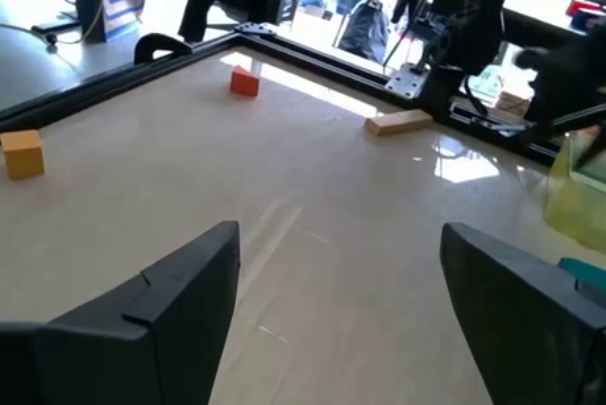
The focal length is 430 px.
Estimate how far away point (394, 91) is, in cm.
72.7
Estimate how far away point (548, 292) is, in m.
0.068
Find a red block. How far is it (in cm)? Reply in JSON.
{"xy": [244, 81], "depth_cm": 61.7}
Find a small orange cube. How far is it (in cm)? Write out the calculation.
Position in the image: (19, 141)
Opposite edges: (19, 133), (26, 177)
Apparent size = sqrt((26 - 19)^2 + (177 - 133)^2) = 45 px
True size: about 4.1 cm
Depth = focal length * true size / apparent size = 430 * 4.1 / 45 = 39.2 cm
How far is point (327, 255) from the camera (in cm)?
40.1
